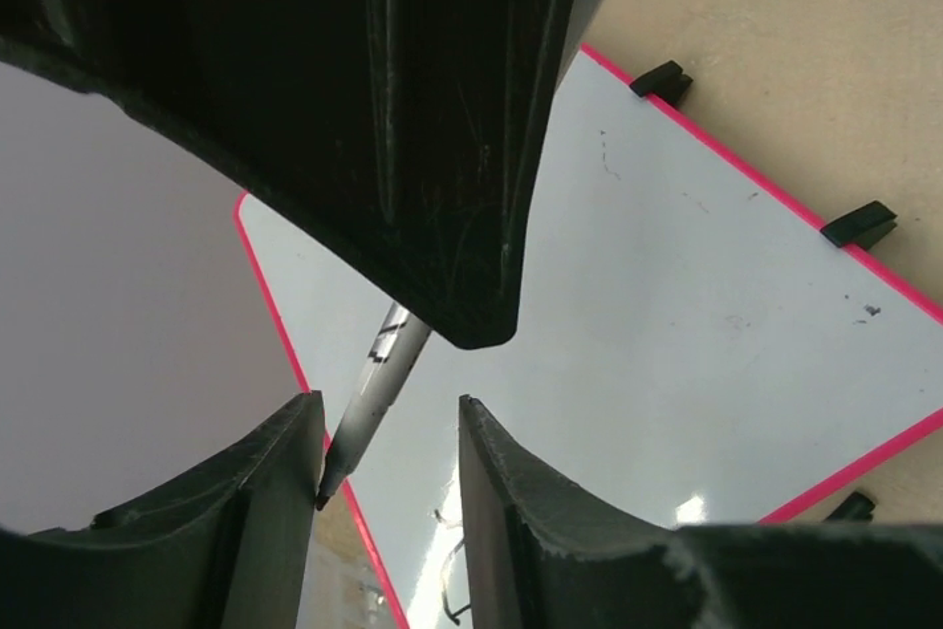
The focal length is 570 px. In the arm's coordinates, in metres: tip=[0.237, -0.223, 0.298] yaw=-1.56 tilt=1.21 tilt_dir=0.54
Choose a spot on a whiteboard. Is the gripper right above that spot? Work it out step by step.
Whiteboard: at (727, 364)
Spot straight below the gripper: (738, 393)
Gap right in the image ~ -0.006 m
Gap up in the image ~ 0.014 m
Image right, in the arm's axes = (cos(yaw), sin(yaw)) = (cos(-1.56), sin(-1.56)) = (0.011, -1.000)
Image up, in the arm's axes = (-sin(yaw), cos(yaw)) = (1.000, 0.011)
Move = gap right * image right + gap up * image up = -0.006 * (0.011, -1.000) + 0.014 * (1.000, 0.011) = (0.014, 0.006) m
New position = tip + move = (0.237, -0.223) + (0.014, 0.006) = (0.251, -0.217) m
Distance to move = sqrt(0.014**2 + 0.006**2) = 0.015 m
Lined up (within 0.02 m)? 0.015 < 0.02, so yes
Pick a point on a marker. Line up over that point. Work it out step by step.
Marker: at (403, 333)
Spot straight below the gripper: (738, 393)
Gap right in the image ~ 0.029 m (measured parallel to the ground, though from here the point appears left of the landing spot)
Gap up in the image ~ 0.018 m
Image right, in the arm's axes = (cos(yaw), sin(yaw)) = (cos(-1.56), sin(-1.56)) = (0.011, -1.000)
Image up, in the arm's axes = (-sin(yaw), cos(yaw)) = (1.000, 0.011)
Move = gap right * image right + gap up * image up = 0.029 * (0.011, -1.000) + 0.018 * (1.000, 0.011) = (0.018, -0.029) m
New position = tip + move = (0.237, -0.223) + (0.018, -0.029) = (0.255, -0.252) m
Distance to move = sqrt(0.018**2 + (-0.029)**2) = 0.034 m
Lined up before the move (within 0.02 m)? 0.034 >= 0.02, so no
